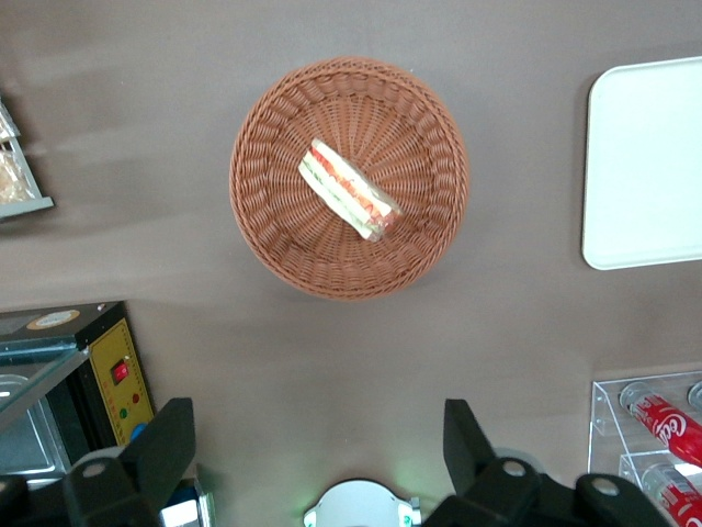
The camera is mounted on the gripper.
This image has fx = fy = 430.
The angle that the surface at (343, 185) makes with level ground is 41 degrees.
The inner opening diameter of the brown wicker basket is 28 centimeters.
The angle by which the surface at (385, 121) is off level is 4 degrees.
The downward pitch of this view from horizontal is 73 degrees.
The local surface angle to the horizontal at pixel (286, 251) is 55 degrees.
